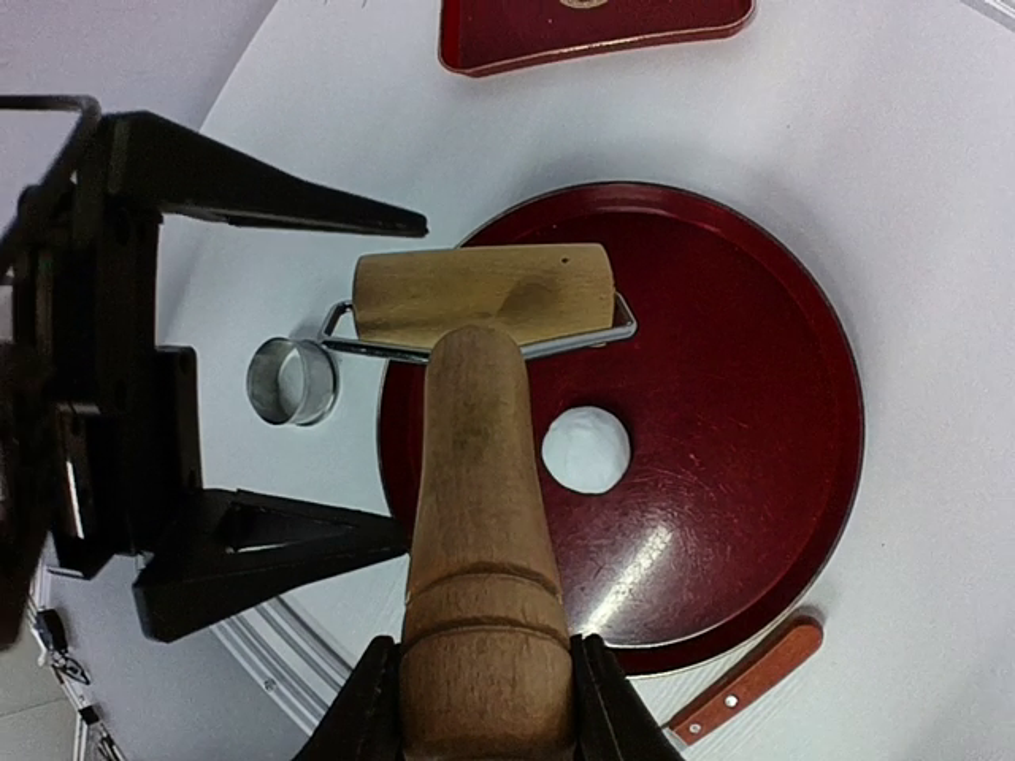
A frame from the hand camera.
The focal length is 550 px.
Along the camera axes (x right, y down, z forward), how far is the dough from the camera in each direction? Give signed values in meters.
[0.051, 0.035, 0.303]
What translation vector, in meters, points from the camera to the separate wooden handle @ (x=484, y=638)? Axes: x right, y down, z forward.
[-0.002, 0.038, 0.075]
